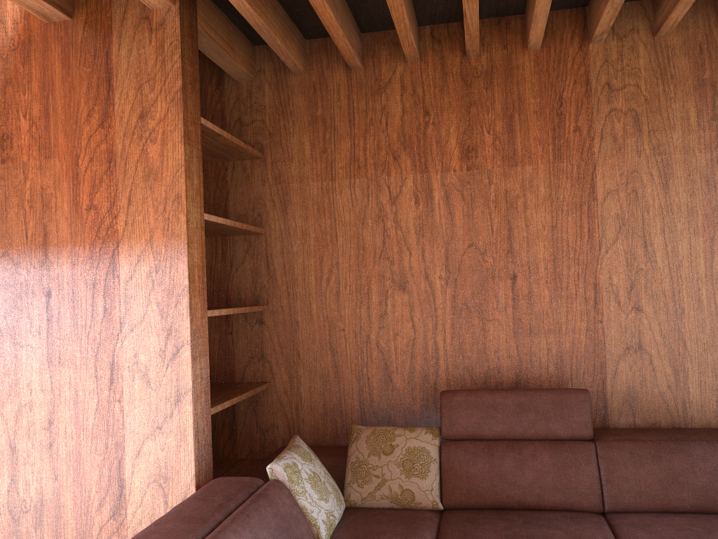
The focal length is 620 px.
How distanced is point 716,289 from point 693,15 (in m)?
1.22

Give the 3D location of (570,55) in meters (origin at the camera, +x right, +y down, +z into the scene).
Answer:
(0.92, -1.00, 2.85)

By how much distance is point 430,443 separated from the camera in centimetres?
265

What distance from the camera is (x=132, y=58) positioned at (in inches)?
91.5

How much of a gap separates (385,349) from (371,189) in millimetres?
773

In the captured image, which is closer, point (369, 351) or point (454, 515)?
point (454, 515)

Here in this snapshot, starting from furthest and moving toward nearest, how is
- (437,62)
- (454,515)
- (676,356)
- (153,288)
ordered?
(437,62)
(676,356)
(454,515)
(153,288)

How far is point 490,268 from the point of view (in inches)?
114

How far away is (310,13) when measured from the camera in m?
2.80

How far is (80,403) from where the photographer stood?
233cm

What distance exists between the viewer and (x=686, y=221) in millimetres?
2750

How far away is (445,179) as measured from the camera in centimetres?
294

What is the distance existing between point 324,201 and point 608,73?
56.6 inches

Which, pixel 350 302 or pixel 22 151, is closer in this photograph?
pixel 22 151

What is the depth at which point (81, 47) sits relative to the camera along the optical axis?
7.76 ft

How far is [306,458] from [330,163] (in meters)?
1.41

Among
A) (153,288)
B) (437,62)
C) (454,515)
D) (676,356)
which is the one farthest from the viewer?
(437,62)

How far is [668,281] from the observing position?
2758mm

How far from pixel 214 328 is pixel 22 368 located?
936mm

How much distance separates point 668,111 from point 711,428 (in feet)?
4.58

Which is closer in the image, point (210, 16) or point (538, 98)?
point (210, 16)

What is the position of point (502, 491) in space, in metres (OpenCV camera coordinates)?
(0.54, 0.88, 2.50)

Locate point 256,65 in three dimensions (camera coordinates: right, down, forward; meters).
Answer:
(-0.56, -1.04, 3.13)
